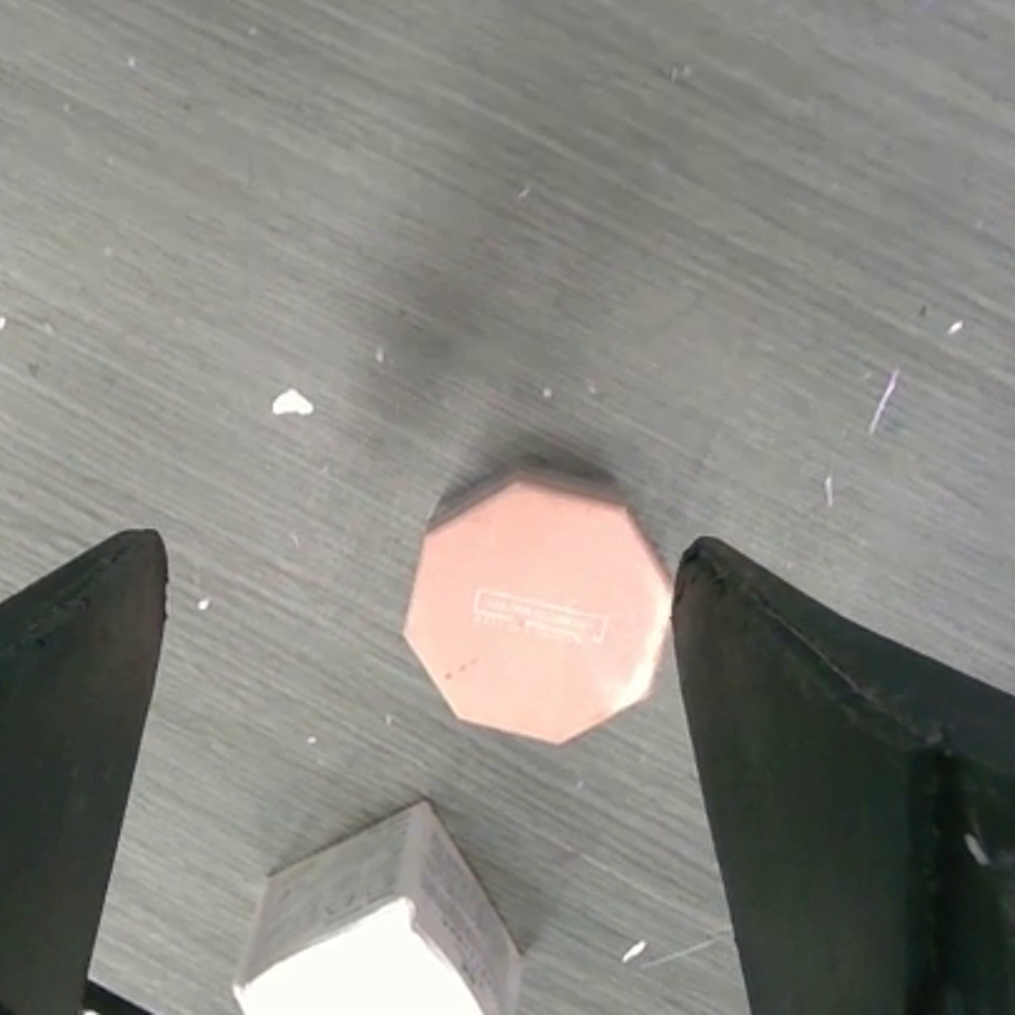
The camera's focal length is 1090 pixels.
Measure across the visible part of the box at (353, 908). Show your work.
Actual size ≈ 6.4 cm
Endpoints: (259, 908), (492, 908)
Apparent size = 492 - 259 = 233 px
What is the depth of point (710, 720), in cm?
13.0
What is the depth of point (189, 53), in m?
0.277
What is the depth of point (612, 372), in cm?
28.2
